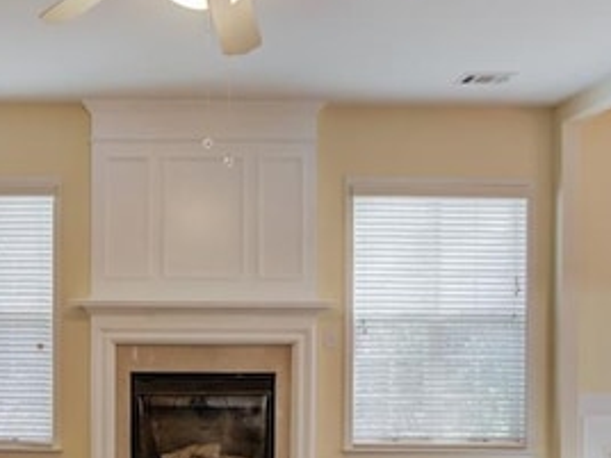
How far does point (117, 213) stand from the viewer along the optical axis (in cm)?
482

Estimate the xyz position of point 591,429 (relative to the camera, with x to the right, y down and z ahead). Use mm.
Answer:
(1802, 1299, 5151)

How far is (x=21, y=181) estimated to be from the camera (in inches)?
188

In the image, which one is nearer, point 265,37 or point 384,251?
point 265,37

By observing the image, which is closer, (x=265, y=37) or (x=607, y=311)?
(x=265, y=37)

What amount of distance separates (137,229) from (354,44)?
182cm

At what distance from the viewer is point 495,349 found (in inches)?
204

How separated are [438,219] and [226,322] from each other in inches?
60.2

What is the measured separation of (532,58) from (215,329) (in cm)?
233

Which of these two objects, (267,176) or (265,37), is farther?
(267,176)

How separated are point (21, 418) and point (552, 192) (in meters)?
3.73

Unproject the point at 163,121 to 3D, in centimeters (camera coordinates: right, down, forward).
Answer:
(-92, -67, 489)

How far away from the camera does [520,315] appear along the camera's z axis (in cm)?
522

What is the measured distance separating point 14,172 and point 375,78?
2.30m

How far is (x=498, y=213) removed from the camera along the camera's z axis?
207 inches

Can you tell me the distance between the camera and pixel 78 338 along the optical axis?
4.76 metres

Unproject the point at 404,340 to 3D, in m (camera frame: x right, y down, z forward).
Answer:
(0.62, 0.73, 5.09)

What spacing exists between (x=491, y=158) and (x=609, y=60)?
1.07 m

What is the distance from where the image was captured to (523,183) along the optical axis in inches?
208

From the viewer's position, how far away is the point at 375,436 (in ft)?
16.4

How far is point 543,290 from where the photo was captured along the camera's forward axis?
5266 mm
